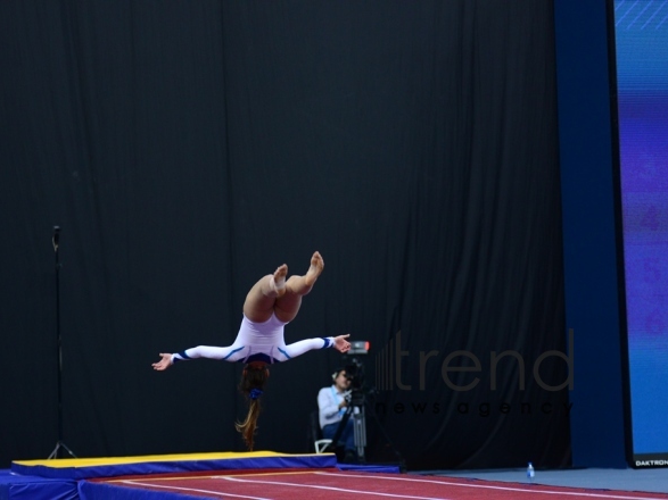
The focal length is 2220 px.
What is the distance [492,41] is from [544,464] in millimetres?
3853

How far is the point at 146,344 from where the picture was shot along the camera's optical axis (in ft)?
58.5

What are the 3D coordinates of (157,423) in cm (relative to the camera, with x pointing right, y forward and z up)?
(-141, 1771, -138)

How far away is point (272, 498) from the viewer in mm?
9897

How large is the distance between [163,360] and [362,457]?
14.3ft

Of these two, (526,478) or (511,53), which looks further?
(511,53)

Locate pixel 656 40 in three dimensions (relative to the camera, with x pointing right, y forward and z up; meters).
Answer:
(2.64, 18.25, 1.72)

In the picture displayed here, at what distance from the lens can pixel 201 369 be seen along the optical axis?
59.4ft

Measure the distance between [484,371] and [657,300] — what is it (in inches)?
87.7

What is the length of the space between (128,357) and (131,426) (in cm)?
56

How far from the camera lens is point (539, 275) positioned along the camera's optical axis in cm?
2008

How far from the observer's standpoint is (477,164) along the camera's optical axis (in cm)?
1996

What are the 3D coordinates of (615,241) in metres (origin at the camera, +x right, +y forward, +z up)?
(2.28, 18.08, 0.07)

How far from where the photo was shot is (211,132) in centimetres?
1848

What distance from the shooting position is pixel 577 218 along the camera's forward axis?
19500mm

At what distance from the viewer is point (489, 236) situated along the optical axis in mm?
19932

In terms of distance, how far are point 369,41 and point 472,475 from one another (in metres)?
4.11

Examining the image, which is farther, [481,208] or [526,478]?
[481,208]

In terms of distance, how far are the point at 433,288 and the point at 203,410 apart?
2.66m

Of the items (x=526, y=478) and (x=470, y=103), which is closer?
(x=526, y=478)

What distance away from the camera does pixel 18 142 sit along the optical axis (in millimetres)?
17296
